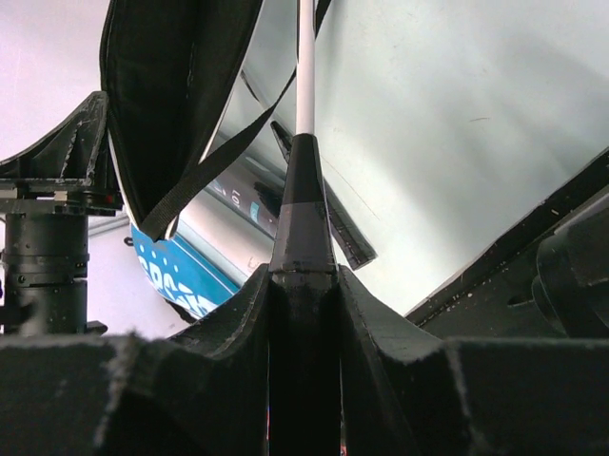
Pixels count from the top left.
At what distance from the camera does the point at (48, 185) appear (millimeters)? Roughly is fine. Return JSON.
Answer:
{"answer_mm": 275}
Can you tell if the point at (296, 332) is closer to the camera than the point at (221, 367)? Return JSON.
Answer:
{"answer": false}
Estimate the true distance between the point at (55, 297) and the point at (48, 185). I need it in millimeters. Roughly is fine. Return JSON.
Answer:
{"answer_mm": 86}
